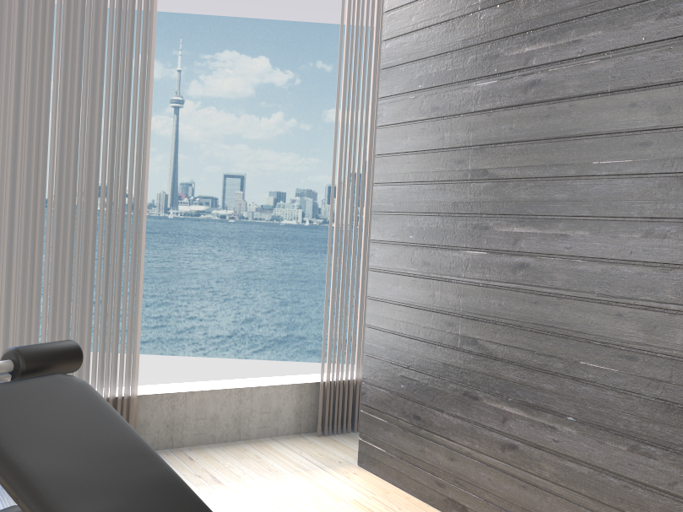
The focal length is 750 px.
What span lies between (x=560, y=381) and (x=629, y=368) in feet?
0.89

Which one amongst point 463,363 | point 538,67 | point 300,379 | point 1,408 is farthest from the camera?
point 300,379

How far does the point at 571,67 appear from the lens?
7.76 feet

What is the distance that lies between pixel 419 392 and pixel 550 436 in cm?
70

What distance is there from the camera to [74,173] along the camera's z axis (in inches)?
123

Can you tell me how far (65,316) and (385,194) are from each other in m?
1.43

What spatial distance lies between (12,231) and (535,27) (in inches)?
84.8

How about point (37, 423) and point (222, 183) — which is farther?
point (222, 183)

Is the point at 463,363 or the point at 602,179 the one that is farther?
the point at 463,363

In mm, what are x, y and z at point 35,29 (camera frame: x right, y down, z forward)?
(-1223, -904, 3015)

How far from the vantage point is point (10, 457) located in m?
1.45

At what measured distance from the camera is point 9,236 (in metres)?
3.01

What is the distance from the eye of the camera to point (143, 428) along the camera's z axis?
11.2 feet

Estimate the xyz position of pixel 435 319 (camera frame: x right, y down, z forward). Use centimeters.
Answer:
(37, 25, 292)

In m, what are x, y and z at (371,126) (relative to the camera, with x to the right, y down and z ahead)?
(0.16, -0.67, 3.84)

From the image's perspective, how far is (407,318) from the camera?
10.1ft

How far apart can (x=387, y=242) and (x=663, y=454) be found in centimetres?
149

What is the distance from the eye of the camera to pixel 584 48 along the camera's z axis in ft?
7.61

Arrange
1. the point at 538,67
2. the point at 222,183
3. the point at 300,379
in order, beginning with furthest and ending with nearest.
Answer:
1. the point at 222,183
2. the point at 300,379
3. the point at 538,67

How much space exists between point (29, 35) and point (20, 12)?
0.09m

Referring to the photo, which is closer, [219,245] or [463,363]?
[463,363]

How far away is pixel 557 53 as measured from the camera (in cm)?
242

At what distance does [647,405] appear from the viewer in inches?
82.6
